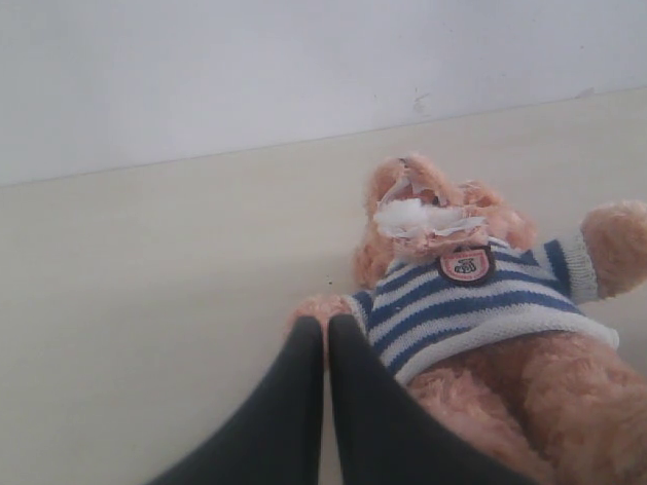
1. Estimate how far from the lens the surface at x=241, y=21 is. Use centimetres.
It's 56.2 centimeters away.
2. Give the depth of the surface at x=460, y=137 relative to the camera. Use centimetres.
62.5 centimeters or so.
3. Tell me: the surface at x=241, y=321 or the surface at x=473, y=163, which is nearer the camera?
The surface at x=241, y=321 is nearer.
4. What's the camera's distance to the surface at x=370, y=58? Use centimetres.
About 61.0 centimeters from the camera.
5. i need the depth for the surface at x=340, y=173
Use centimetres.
The surface at x=340, y=173 sits about 58.8 centimeters away.
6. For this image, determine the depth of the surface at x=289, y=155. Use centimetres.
It's roughly 64.4 centimeters from the lens.
